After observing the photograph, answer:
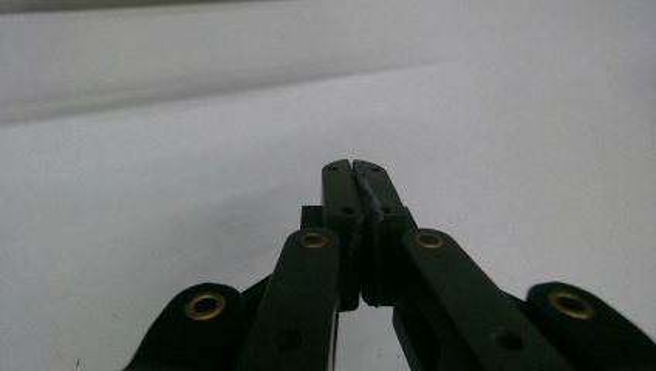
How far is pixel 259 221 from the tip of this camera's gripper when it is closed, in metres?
0.065

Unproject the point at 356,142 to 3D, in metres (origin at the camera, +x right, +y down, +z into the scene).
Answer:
(0.016, -0.024, 0.189)

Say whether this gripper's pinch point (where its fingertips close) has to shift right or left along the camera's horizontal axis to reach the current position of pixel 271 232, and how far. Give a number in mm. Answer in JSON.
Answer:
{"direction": "left", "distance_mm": 36}

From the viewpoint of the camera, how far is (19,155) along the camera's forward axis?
0.482 ft

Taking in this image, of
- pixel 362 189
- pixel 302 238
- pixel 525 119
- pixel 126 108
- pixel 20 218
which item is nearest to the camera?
pixel 302 238

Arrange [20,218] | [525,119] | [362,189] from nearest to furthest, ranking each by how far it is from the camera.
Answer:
[362,189] → [20,218] → [525,119]

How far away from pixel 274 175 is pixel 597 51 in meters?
0.294

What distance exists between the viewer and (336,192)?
0.094m

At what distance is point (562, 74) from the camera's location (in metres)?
0.255

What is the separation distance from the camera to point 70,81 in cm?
16.6

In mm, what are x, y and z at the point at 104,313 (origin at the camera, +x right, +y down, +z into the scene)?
(-88, 50, 131)

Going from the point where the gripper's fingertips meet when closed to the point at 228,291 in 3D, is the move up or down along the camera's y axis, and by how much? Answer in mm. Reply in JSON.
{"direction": "down", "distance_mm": 18}

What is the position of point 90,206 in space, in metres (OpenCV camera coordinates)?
(-0.104, 0.009, 0.145)

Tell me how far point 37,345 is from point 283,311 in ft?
0.410

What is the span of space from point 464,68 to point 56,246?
251 mm

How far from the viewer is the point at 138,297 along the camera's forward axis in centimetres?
13.5

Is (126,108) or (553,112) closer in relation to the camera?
(126,108)

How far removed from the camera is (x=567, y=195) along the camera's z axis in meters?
0.208

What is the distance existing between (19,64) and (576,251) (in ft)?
1.023

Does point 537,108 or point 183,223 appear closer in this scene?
point 183,223

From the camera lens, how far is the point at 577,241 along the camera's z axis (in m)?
0.196

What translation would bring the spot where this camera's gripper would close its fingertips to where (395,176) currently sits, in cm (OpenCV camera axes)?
(2.7, -0.7, 7.4)

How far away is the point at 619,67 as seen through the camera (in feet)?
0.905

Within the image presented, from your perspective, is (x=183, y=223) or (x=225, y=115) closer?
(x=183, y=223)

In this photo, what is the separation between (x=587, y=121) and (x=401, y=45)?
0.146m

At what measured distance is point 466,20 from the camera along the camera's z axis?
25.4 centimetres

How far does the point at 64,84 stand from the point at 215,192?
9.4 centimetres
